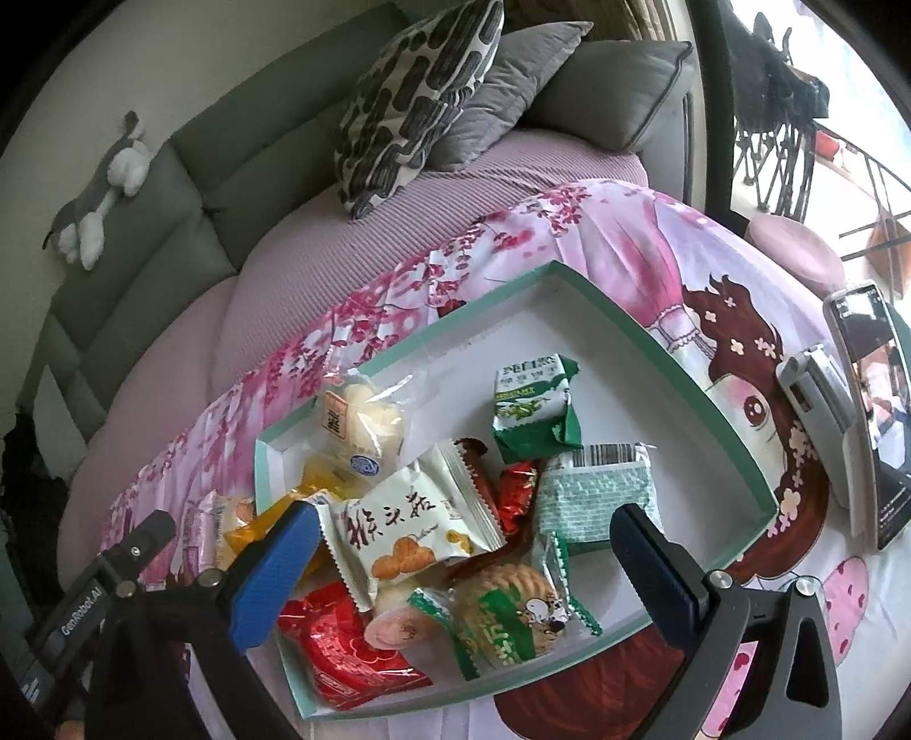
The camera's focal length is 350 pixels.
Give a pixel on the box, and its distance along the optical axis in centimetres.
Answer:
x=651, y=347, 19.3 cm
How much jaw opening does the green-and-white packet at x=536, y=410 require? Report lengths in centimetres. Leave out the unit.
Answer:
3.9
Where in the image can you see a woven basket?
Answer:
not visible
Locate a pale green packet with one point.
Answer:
x=598, y=496
